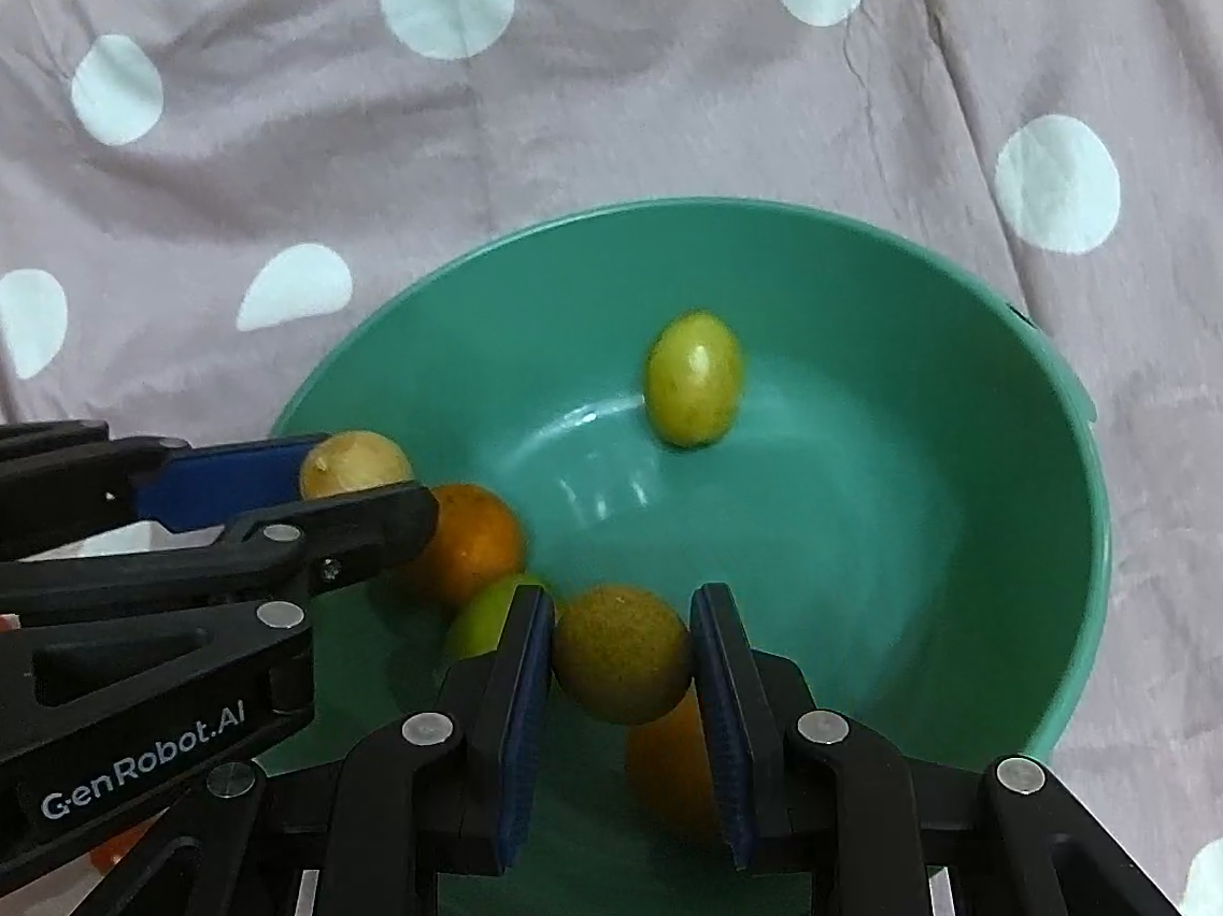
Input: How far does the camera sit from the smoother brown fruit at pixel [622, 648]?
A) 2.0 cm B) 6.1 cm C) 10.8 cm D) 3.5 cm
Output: C) 10.8 cm
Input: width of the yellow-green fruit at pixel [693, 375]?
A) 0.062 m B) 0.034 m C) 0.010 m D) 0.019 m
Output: B) 0.034 m
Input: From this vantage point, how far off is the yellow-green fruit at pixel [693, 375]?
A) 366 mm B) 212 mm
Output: B) 212 mm
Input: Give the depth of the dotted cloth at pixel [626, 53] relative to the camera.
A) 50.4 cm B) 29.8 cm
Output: B) 29.8 cm
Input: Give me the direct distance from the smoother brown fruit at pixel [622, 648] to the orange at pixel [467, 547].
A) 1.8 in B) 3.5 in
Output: B) 3.5 in
